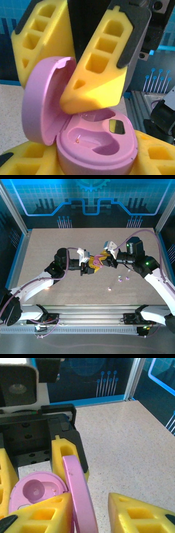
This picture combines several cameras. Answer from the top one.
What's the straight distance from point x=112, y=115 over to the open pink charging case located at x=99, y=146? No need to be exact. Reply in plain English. In the real scene, point x=112, y=115 and the open pink charging case located at x=99, y=146 are separated by 0.03 m, point to point.
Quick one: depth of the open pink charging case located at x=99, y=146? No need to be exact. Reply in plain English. The camera is separated from the open pink charging case located at x=99, y=146 by 0.07 m.
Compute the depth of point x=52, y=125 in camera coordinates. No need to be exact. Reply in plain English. As far as I can tell, point x=52, y=125 is 0.07 m from the camera.
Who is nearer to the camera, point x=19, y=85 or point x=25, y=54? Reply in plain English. The nearer to the camera, of point x=19, y=85 and point x=25, y=54, is point x=25, y=54.
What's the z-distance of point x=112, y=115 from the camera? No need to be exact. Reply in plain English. Seen from the camera, point x=112, y=115 lies at a depth of 0.09 m.
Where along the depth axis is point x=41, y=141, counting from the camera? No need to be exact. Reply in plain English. Point x=41, y=141 sits 0.06 m from the camera.
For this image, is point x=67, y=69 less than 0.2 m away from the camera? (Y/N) Y.
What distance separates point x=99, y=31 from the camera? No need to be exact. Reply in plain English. Point x=99, y=31 appears at a camera distance of 0.08 m.
